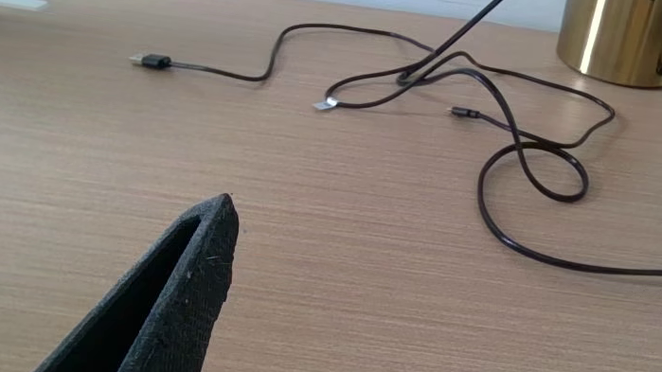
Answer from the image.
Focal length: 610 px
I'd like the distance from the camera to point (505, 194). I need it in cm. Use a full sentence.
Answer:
Point (505, 194) sits 37 centimeters from the camera.
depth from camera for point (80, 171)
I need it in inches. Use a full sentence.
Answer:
Point (80, 171) is at a depth of 15 inches.
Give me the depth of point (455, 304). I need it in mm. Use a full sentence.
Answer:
From the lens, point (455, 304) is about 295 millimeters away.
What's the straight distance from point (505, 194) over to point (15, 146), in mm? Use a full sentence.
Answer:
The Euclidean distance from point (505, 194) to point (15, 146) measures 310 millimeters.
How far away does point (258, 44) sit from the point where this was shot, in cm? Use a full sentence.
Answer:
The depth of point (258, 44) is 55 centimeters.
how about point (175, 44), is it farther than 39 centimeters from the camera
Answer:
yes
